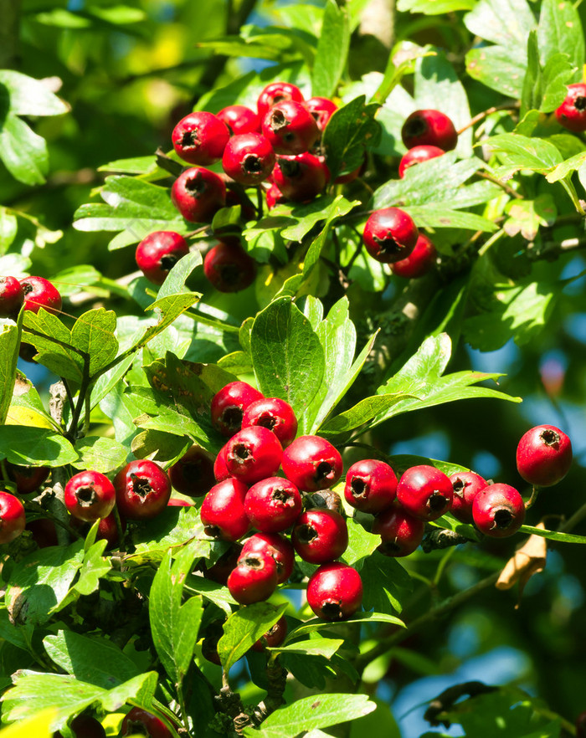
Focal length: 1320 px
### I'm curious how wide the red berry seen at 141,489 is.
Width-wise, the red berry seen at 141,489 comes in at 1.1 cm.

### The glossy red fruit seen at 225,511 — how wide is it in reality?
The glossy red fruit seen at 225,511 measures 0.8 cm across.

### How far off is the red berry seen at 141,489 from the green leaf seen at 175,614?
distance from the green leaf seen at 175,614 to the red berry seen at 141,489 is roughly 3.0 cm

